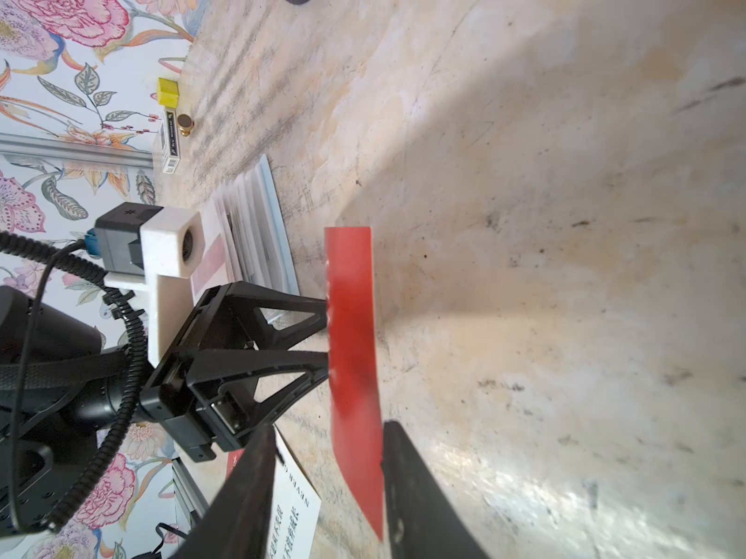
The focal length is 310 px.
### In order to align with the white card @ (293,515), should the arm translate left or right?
left

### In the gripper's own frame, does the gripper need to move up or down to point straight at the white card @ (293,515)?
down

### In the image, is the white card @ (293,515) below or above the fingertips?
below

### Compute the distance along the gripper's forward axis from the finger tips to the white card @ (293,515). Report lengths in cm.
10.6

